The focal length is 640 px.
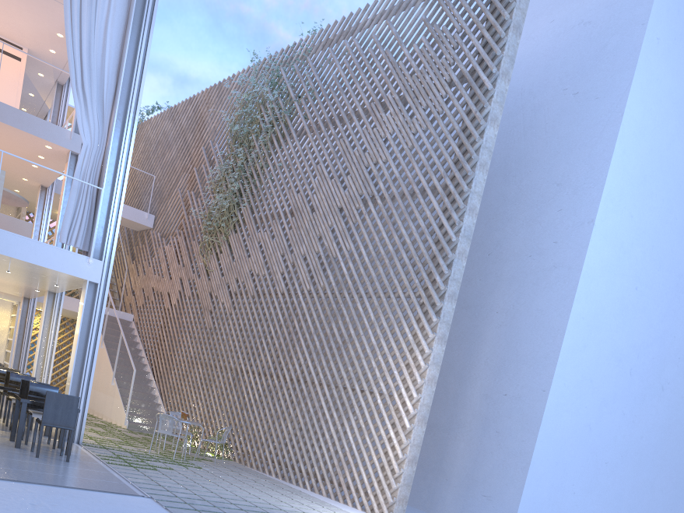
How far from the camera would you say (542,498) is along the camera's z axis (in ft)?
15.8

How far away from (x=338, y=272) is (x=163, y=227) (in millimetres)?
4130

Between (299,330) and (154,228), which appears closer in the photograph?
(299,330)

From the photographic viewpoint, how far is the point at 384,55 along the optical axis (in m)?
6.17

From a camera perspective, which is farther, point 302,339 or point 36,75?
point 36,75

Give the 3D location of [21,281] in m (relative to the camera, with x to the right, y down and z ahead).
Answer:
(-3.01, 0.23, 6.37)

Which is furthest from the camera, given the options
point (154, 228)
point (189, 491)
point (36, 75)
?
point (154, 228)

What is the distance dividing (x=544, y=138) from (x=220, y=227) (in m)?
3.48

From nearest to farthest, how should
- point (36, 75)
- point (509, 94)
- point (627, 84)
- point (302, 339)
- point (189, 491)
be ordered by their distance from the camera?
1. point (189, 491)
2. point (627, 84)
3. point (302, 339)
4. point (509, 94)
5. point (36, 75)

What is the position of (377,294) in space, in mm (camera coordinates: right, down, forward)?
(285, 295, 5371)

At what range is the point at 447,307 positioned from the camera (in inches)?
191

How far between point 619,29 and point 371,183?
6.83ft

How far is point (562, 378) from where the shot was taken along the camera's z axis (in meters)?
4.96

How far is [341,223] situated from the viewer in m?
5.94

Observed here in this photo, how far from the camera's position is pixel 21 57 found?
8.11 meters

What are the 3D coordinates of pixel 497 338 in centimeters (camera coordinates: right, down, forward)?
(131, 65, 554)

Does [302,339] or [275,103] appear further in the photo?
[275,103]

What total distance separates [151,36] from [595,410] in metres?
4.39

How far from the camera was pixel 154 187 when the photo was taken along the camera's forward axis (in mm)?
9702

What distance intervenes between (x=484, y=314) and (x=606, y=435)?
146 cm

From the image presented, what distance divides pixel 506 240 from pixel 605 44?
1493mm

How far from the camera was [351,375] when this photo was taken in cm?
519

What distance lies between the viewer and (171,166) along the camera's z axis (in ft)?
30.9
